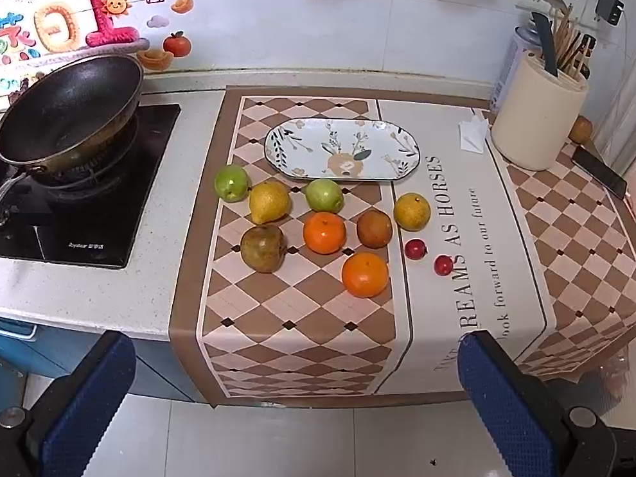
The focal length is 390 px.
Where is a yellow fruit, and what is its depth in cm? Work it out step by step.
Pixel: (268, 200)
Opposite edges: (249, 207), (289, 196)
Apparent span = sqrt((289 - 249)**2 + (207 - 196)**2) = 41 px
True span ~ 6.1 cm
Distance = focal length * true span / apparent span = 390 * 6.1 / 41 = 58.0 cm
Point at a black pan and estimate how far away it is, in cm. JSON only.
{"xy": [79, 107], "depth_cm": 69.1}
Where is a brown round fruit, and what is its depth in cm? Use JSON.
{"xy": [372, 226], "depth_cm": 55.8}
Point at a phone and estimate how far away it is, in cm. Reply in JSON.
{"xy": [607, 177], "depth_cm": 67.2}
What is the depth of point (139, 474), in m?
0.98
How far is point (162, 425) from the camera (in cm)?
108.7
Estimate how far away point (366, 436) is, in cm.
107.2
